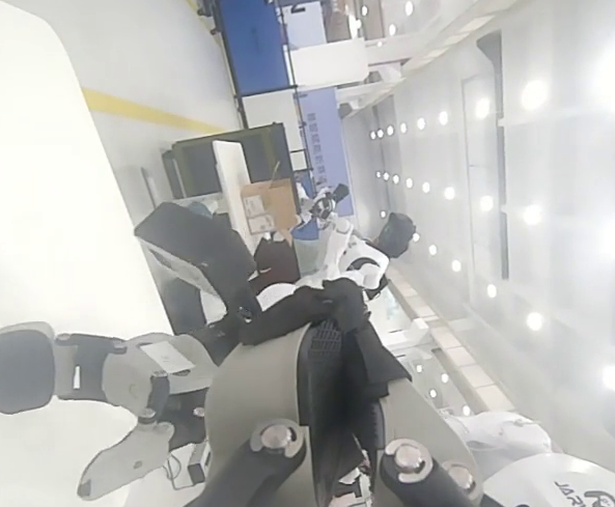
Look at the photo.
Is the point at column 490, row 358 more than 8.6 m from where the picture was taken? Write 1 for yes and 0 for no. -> 0
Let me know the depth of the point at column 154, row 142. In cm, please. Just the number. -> 322.6
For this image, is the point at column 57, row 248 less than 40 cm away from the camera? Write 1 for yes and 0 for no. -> 0
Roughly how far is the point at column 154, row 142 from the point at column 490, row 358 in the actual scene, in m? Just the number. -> 5.188
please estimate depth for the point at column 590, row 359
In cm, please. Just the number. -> 488.9
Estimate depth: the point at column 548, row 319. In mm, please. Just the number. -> 5482
